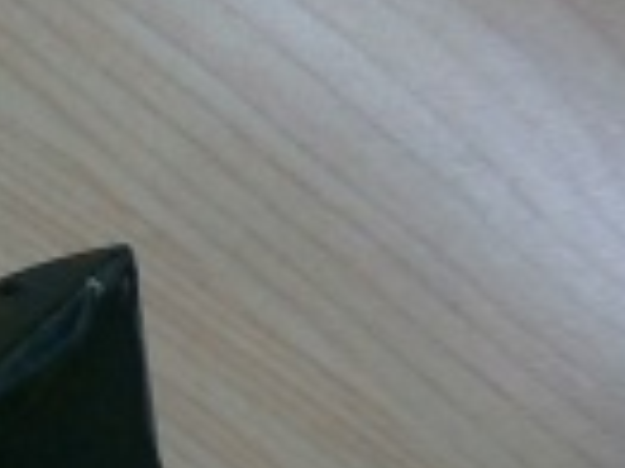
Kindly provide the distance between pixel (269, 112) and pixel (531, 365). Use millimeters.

60 millimeters.

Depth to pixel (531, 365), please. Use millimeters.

154 millimeters.

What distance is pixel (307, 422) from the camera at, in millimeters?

160 millimeters.

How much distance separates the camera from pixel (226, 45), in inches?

7.1 inches.

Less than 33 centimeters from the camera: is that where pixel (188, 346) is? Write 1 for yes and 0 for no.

1

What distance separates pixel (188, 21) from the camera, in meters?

0.184 meters.

